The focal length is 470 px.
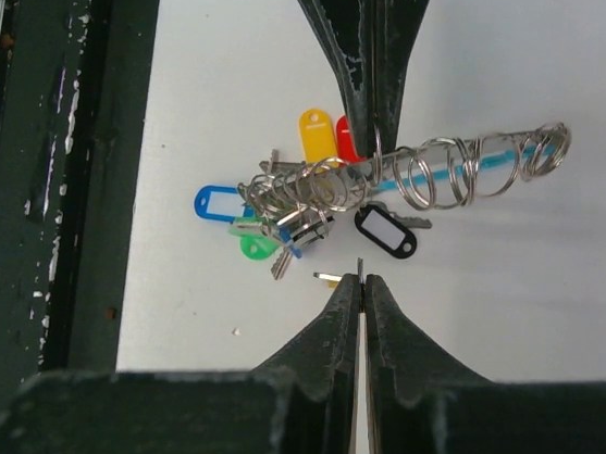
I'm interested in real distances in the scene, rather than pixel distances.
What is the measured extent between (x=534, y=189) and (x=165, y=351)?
281 millimetres

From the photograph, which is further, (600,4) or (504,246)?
(600,4)

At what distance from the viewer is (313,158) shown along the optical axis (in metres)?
0.322

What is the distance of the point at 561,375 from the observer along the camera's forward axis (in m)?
0.318

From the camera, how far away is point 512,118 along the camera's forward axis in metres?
0.337

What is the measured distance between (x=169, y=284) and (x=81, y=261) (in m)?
0.060

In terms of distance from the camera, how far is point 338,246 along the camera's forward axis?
319 millimetres

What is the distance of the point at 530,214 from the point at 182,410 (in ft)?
1.134

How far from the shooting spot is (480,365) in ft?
1.036

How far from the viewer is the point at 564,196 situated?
1.090 ft

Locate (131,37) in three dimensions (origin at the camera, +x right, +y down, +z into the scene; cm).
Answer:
(-11.7, -13.1, 34.2)

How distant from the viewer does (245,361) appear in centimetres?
30.9

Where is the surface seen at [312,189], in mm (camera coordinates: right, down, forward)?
(4, -15, 188)

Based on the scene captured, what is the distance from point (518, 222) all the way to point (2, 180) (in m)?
0.342

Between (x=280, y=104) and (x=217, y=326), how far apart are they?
0.154 metres

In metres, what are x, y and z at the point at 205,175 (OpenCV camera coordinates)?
(-0.063, -0.034, 0.320)

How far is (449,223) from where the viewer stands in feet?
1.067

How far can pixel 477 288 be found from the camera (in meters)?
0.321

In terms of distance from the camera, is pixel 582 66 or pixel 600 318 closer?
pixel 600 318

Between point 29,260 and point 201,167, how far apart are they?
11.6cm
